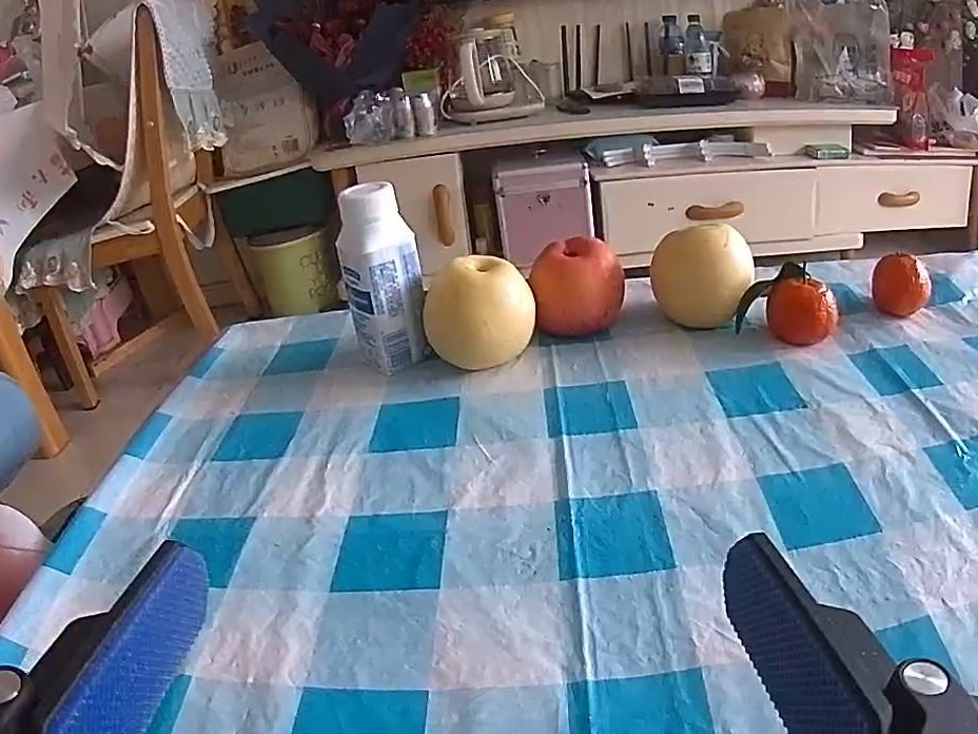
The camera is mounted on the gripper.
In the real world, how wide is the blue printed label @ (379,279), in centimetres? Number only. 5.2
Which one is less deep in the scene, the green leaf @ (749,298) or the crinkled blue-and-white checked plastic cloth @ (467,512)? crinkled blue-and-white checked plastic cloth
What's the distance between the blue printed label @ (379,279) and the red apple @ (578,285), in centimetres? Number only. 14.1
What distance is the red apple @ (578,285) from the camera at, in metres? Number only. 0.461
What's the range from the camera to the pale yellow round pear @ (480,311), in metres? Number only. 0.434
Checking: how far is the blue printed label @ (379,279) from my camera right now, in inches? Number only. 17.4
